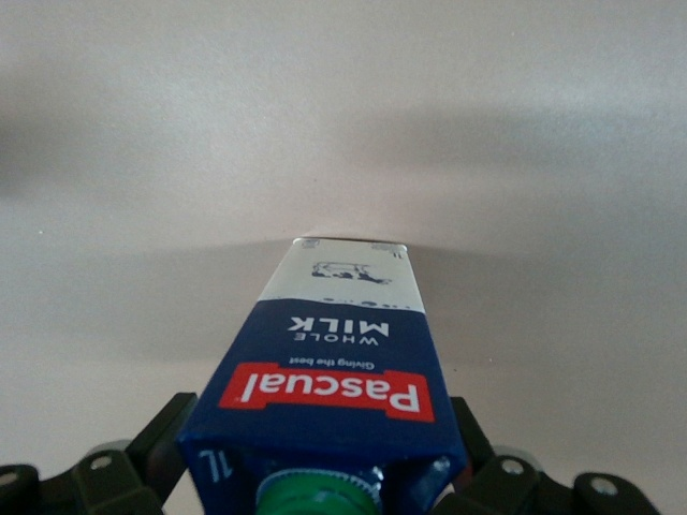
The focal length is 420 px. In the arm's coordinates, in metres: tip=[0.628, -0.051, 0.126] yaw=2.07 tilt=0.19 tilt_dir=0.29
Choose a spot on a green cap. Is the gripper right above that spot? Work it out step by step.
Green cap: pixel (294, 493)
Where the gripper would land: (338, 302)
Offset right in the picture ≈ 0.001 m
Offset up in the picture ≈ 0.025 m, ignoring height (the point only appears below the landing spot because of the viewpoint)
Picture right, in the arm's axes = (cos(yaw), sin(yaw)) = (cos(2.07), sin(2.07)) = (-0.479, 0.878)
Picture up, in the arm's axes = (-sin(yaw), cos(yaw)) = (-0.878, -0.479)
Move = offset right × picture right + offset up × picture up = 0.001 × (-0.479, 0.878) + 0.025 × (-0.878, -0.479) = (-0.022, -0.011) m
Target = tip + move = (0.628, -0.051) + (-0.022, -0.011) = (0.606, -0.062) m
Distance to move = √((-0.022)² + (-0.011)²) = 0.025 m
Lined up (within 0.02 m)? 0.025 ≥ 0.02, so no
